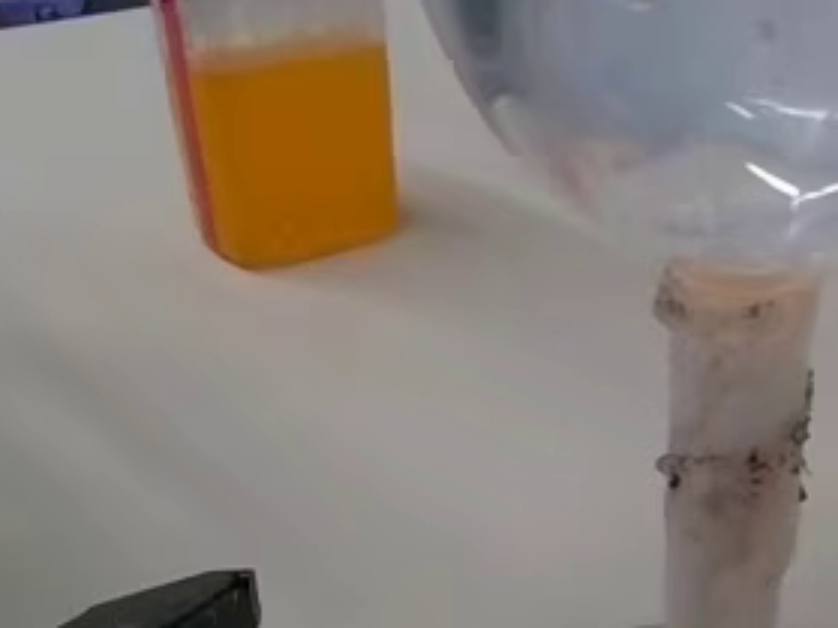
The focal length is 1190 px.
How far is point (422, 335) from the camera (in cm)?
32.2
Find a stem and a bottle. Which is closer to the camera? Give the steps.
Stem: pixel (731, 554), depth ≈ 14.9 cm
Bottle: pixel (265, 13), depth ≈ 31.8 cm
Compare the depths: 14.9 < 31.8
Closer to the camera: stem
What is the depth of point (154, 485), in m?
0.26
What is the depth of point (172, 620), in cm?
8.4
